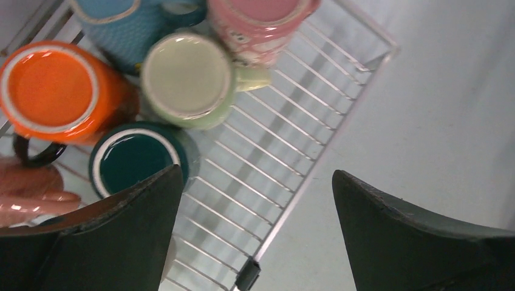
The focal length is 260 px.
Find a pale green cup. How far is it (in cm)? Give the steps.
Position in the image: (192, 78)
Edges: (146, 57), (233, 103)
Size in pixels = sqrt((233 - 146)^2 + (103 - 57)^2) = 98 px
Actual size ≈ 8.3 cm
Depth = focal length * actual size / size in pixels = 260 * 8.3 / 98 = 22.0 cm
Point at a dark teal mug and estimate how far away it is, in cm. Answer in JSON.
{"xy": [144, 147], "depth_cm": 21.9}
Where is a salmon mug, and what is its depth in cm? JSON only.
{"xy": [254, 25], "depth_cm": 20.1}
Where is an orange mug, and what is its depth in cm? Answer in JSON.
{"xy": [68, 98], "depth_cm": 21.0}
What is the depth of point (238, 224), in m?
0.358
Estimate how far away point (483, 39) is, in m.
0.425
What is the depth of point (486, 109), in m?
0.425
